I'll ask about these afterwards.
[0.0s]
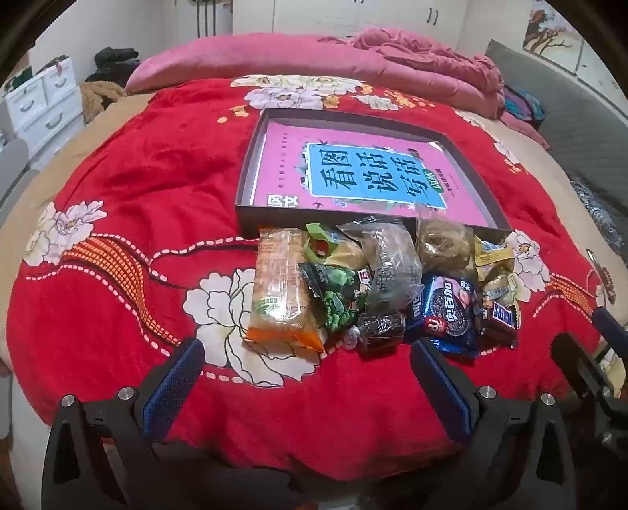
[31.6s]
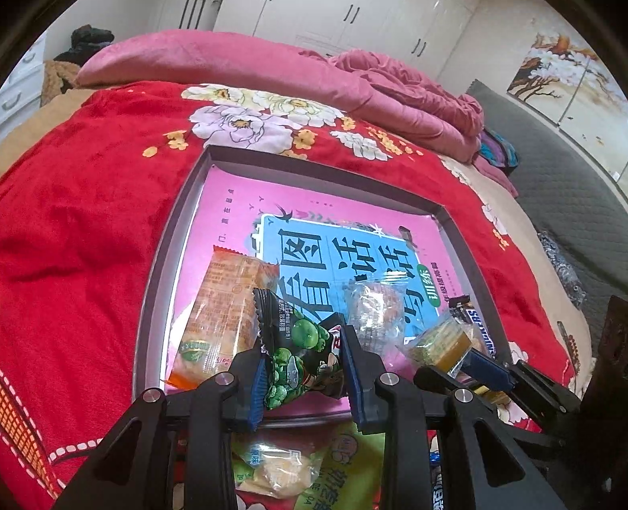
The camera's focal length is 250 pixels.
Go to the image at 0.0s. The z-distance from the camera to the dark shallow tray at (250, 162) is 253mm.
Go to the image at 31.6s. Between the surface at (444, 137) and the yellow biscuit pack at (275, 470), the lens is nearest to the yellow biscuit pack at (275, 470).
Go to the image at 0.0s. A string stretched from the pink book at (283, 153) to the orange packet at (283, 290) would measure 205mm.
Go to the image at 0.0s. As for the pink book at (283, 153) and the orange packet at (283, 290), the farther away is the pink book.
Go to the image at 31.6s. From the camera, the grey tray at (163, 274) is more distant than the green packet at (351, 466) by 44mm.
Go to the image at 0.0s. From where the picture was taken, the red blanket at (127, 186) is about 244mm away.
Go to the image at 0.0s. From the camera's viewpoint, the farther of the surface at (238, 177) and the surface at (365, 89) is the surface at (365, 89).
